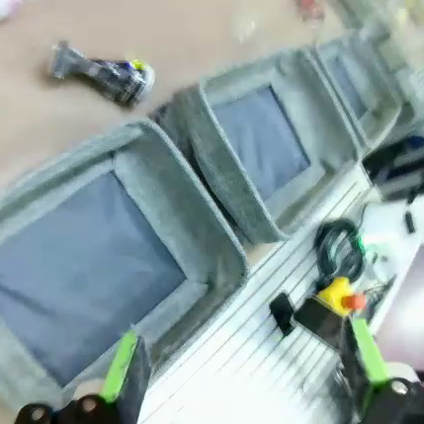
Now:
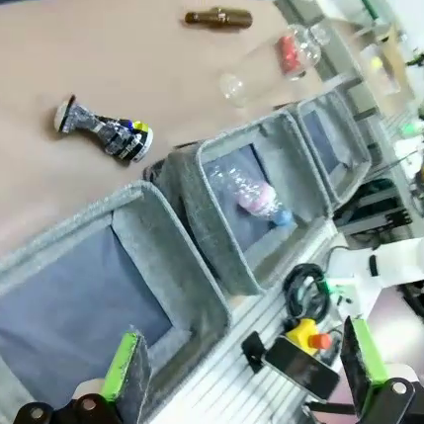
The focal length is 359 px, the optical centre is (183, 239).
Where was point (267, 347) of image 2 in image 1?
[297, 307]
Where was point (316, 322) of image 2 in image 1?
[351, 281]
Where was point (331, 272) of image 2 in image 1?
[366, 227]
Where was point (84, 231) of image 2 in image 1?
[84, 177]
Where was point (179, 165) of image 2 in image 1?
[184, 103]
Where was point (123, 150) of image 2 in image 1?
[123, 92]
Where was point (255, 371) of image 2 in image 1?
[285, 333]
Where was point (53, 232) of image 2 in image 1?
[41, 173]
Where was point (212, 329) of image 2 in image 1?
[228, 280]
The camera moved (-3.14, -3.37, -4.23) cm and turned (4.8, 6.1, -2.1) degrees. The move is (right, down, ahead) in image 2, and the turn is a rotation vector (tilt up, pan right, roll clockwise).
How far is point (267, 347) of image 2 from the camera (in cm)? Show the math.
In image 1: (297, 307)
Lens distortion: too large to triangulate
Estimated depth ≈ 79.4 cm
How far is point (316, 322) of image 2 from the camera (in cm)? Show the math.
In image 1: (351, 281)
Lens distortion: too large to triangulate
Estimated depth ≈ 88.7 cm
